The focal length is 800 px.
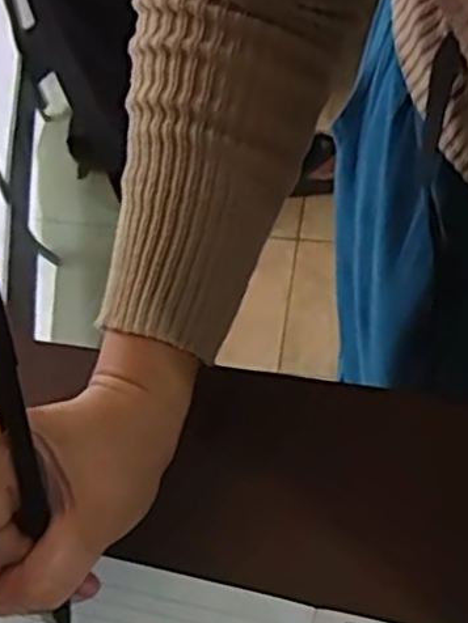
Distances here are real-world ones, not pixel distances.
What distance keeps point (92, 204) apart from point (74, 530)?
4.487 ft

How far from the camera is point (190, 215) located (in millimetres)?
341

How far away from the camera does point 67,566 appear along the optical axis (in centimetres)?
28.3

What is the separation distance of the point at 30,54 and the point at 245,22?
1428 millimetres

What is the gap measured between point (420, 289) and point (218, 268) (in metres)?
0.184

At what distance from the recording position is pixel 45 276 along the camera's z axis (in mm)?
1416

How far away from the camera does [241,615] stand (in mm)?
309

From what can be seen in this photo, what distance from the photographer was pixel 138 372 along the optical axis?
1.077 ft

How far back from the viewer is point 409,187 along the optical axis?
1.499 ft

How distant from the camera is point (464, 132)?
39.7cm

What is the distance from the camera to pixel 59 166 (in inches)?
66.01

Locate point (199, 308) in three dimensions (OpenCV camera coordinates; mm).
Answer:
(-14, 0, 340)

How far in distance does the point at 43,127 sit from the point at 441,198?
1.413 metres

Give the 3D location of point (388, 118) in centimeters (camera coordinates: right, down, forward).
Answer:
(8.6, -10.3, 45.8)

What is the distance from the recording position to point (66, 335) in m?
1.425

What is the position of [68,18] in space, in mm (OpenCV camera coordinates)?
(-223, -391, 1206)
